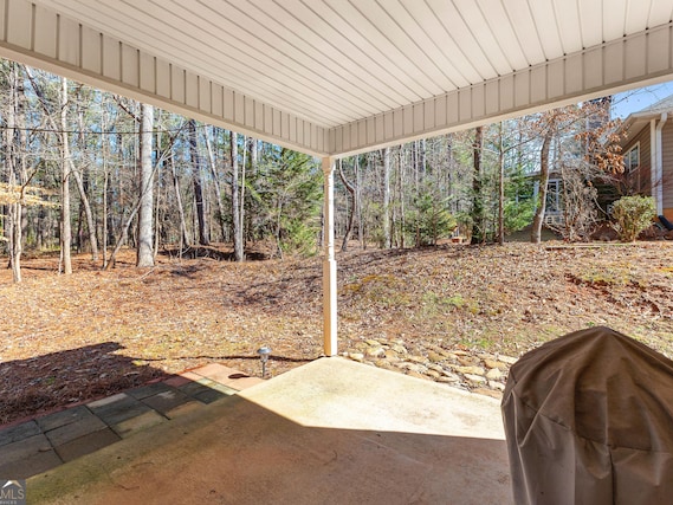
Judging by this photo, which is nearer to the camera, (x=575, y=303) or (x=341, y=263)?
(x=575, y=303)

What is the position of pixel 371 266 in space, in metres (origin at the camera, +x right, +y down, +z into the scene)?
(0.76, 0.31, 7.69)

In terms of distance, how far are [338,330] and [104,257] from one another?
8301 mm

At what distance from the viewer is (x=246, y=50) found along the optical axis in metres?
2.46

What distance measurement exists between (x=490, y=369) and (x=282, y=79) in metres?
3.54

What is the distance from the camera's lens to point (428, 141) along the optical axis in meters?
13.6

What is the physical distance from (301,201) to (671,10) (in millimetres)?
8537

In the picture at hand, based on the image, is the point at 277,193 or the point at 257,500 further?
the point at 277,193

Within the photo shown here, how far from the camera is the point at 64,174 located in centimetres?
826

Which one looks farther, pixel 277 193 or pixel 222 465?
pixel 277 193

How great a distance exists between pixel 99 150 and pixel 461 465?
1213 centimetres

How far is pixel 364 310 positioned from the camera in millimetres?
5957

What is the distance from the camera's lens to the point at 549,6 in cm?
206

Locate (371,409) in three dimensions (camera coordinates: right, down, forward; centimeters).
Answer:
(28, 127, 285)

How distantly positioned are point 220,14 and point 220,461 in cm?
272

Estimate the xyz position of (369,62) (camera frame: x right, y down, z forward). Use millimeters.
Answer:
(248, -1431, 2667)

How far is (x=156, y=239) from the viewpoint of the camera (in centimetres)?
1069

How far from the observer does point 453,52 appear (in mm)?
2543

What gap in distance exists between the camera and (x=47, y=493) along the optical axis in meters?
1.90

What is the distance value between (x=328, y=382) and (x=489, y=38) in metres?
3.06

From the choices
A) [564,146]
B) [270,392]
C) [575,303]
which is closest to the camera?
[270,392]

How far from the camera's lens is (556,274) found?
5684 millimetres

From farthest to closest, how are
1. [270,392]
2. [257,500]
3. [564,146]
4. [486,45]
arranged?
[564,146] → [270,392] → [486,45] → [257,500]
